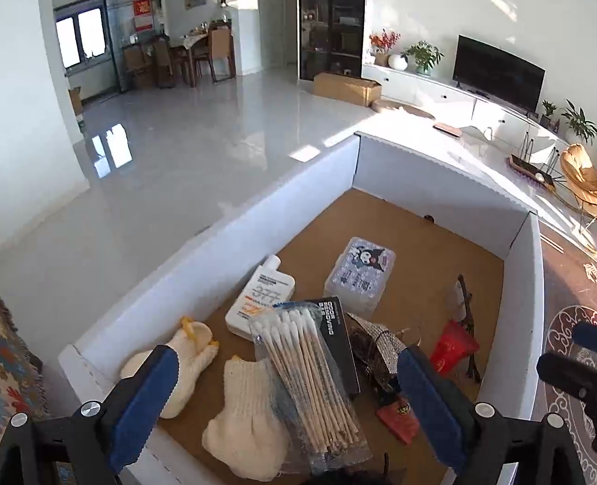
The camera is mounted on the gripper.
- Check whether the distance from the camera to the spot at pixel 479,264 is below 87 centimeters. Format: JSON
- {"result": true}
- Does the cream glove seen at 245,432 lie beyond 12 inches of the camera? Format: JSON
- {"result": false}
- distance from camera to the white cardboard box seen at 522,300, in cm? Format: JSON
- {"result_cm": 23}
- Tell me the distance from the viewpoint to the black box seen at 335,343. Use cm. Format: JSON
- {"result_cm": 23}
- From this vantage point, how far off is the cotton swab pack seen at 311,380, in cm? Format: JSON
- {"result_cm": 19}
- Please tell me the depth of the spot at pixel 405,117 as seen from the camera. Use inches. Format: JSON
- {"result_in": 92}
